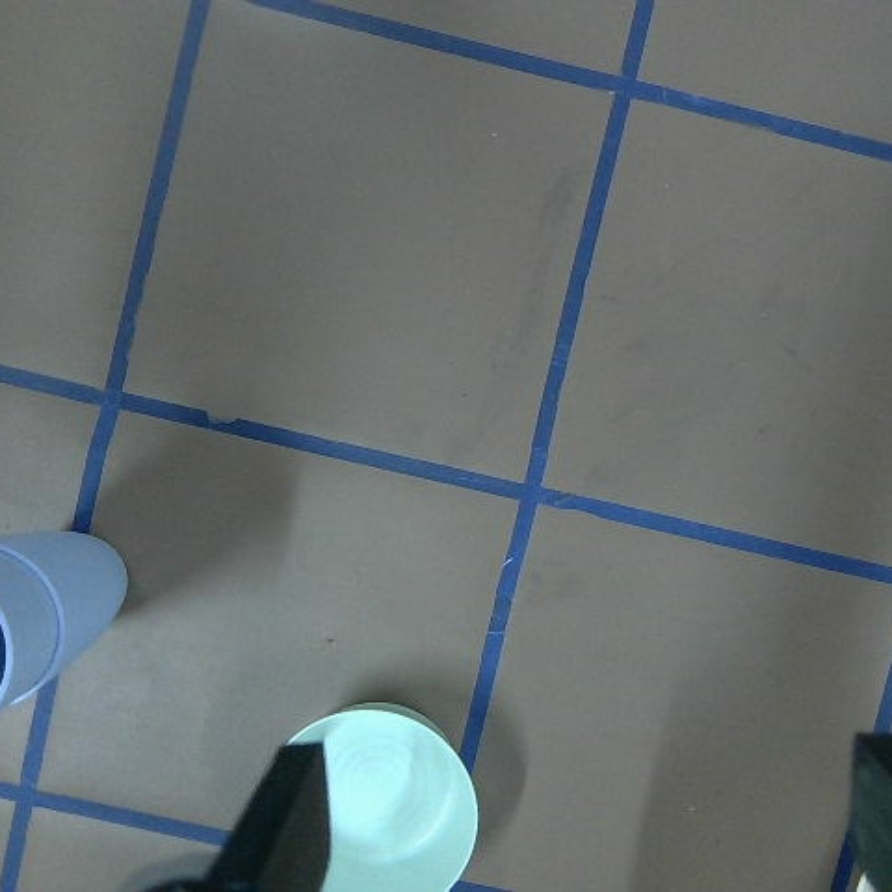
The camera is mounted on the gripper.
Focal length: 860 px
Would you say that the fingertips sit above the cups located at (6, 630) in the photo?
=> No.
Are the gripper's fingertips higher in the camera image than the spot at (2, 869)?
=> Yes.
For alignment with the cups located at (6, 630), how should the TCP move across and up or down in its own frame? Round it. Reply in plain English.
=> Aligning the claw with the cups located at (6, 630) in the gripper's own frame takes 0.22 m left and 0.04 m down.
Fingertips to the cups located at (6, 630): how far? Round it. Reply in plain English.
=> The separation between the fingertips and the cups located at (6, 630) measures 0.30 m.
